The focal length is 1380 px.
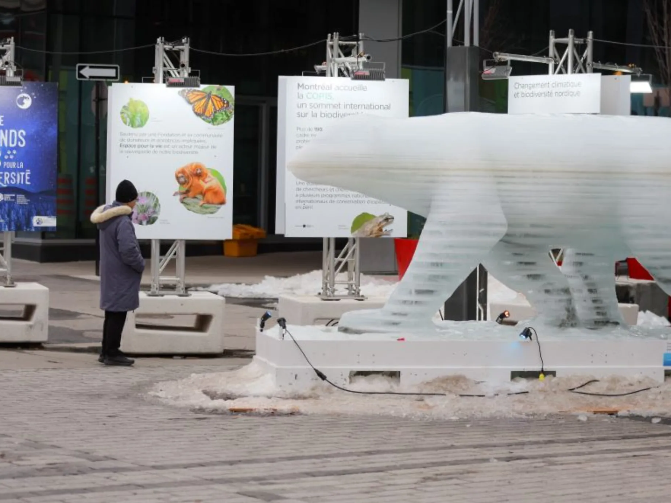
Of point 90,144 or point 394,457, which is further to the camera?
point 90,144

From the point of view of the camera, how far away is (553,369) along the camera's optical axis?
36.5 ft

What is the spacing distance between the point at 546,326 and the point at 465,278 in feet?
2.99

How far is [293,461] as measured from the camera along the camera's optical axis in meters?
8.28

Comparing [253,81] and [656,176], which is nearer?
[656,176]

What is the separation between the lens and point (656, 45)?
3103cm

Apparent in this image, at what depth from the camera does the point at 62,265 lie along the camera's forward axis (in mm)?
26449

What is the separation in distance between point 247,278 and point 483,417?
1465 centimetres

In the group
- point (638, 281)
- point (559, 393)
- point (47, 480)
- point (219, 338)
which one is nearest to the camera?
point (47, 480)

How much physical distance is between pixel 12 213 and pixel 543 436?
785 cm

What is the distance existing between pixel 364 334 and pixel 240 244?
1920cm

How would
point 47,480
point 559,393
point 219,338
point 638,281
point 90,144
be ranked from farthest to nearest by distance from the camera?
point 90,144 > point 638,281 > point 219,338 > point 559,393 > point 47,480

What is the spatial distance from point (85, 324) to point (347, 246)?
3335mm

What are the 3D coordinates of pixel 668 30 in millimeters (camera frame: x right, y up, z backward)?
(7729, 5135, -31799)

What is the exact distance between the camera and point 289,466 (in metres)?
8.15

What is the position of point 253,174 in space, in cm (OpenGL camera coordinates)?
(-190, 178, -3200)

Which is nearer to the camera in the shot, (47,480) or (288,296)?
(47,480)

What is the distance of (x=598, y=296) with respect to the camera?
11909mm

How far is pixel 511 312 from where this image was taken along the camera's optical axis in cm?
1525

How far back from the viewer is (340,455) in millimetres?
8524

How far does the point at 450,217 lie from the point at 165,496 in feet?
14.7

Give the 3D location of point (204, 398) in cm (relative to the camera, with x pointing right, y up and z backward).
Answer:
(-101, -114, -1071)

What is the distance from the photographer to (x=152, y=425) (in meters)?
9.57
